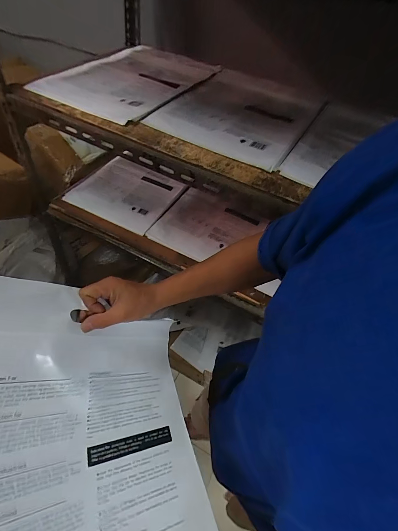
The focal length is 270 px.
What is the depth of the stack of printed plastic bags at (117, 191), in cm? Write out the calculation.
Edge pixels: (62, 199), (186, 185)
Real size ≈ 41.8 cm
Size in the image = √((186 - 62)² + (199 - 185)²) = 125 px
Depth = focal length × real size / size in the image = 270 × 41.8 / 125 = 90.3 cm
